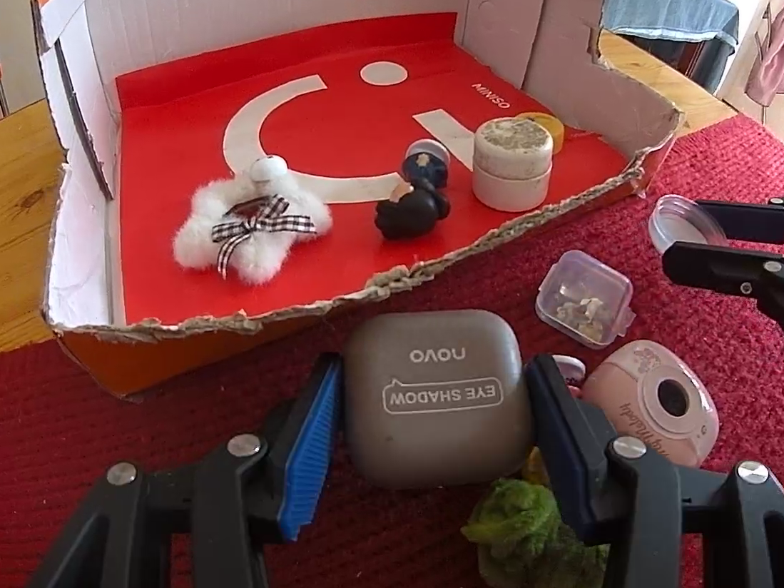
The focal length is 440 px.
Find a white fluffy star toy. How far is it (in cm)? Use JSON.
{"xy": [254, 222], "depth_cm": 14.8}
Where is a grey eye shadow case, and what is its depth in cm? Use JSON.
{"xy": [436, 400], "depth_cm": 10.1}
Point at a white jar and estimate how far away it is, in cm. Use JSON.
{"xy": [512, 168], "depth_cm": 17.7}
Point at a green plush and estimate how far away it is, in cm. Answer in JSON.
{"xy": [528, 543], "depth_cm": 8.8}
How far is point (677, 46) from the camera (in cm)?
137.7
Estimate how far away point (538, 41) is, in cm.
26.5
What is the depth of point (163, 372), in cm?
11.5
